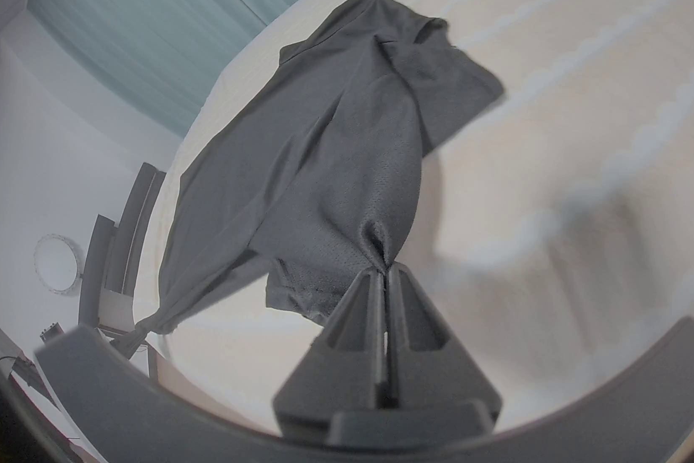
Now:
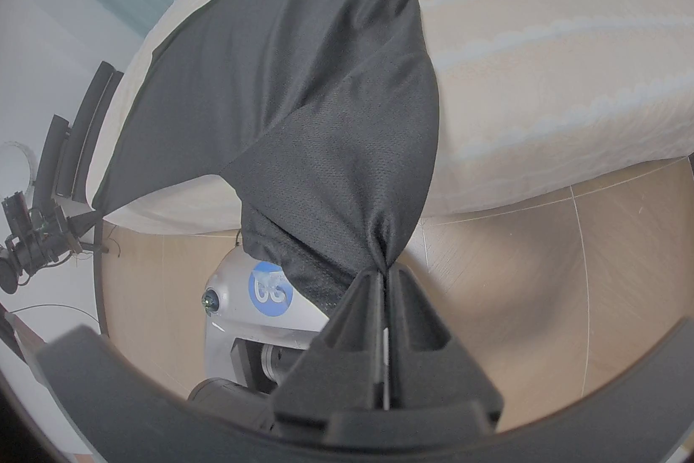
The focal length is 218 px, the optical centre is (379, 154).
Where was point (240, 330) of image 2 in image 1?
out of view
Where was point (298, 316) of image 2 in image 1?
out of view
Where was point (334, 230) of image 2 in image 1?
moved
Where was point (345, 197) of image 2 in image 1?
moved
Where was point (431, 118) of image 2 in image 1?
moved
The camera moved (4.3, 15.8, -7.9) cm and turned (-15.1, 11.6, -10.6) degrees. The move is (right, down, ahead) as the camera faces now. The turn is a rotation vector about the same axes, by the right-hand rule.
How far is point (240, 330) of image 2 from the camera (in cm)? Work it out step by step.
Match in image 1: out of view, so can't triangulate
Depth by eye: about 27.6 cm
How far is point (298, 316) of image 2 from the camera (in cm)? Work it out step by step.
Match in image 1: out of view, so can't triangulate
Depth by eye: about 26.7 cm
